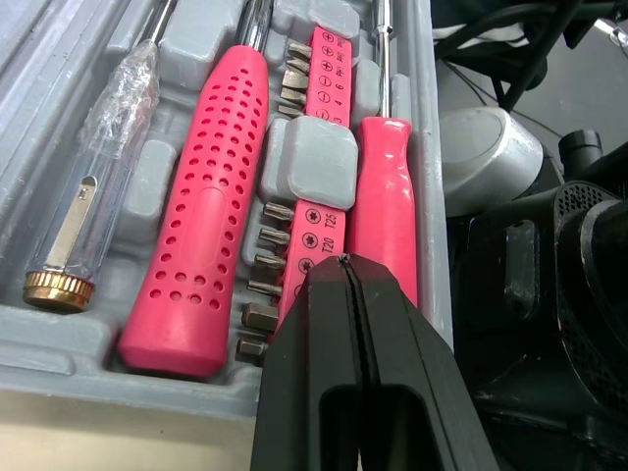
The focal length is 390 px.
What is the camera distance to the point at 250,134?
4.39 inches

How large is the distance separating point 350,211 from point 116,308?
0.221ft

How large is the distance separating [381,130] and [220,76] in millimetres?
52

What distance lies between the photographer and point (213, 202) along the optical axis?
0.322ft

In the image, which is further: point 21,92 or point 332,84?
point 332,84

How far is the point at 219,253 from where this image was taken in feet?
0.310

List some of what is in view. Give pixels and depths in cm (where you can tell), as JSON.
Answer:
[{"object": "clear screwdriver", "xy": [93, 177]}, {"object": "pink-handled driver", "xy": [201, 217], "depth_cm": 9.6}]

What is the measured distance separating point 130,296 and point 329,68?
100 millimetres

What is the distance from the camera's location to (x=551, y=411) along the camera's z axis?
0.142 m

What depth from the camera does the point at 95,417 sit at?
0.284 feet

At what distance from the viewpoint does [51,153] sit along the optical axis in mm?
95

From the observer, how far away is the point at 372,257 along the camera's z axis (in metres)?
0.107

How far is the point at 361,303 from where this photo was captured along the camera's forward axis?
71 millimetres

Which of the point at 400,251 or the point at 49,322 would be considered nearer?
the point at 49,322

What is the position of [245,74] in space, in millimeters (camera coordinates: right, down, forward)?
(-20, -50, 119)

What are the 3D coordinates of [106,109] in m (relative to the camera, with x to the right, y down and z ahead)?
(-0.052, -0.033, 0.100)

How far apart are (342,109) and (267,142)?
0.030 m

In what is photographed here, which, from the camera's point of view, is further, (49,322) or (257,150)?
(257,150)
